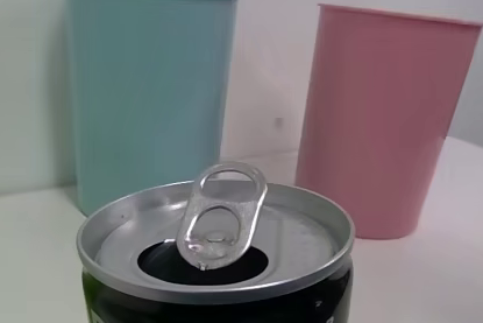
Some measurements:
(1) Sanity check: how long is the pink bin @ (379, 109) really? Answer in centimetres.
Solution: 22.2 centimetres
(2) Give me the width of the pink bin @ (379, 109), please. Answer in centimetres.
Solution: 14.7 centimetres
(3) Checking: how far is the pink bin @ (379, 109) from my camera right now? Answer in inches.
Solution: 17.2 inches
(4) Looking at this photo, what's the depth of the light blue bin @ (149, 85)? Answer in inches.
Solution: 15.6 inches
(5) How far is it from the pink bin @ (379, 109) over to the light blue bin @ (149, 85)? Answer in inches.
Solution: 8.6 inches
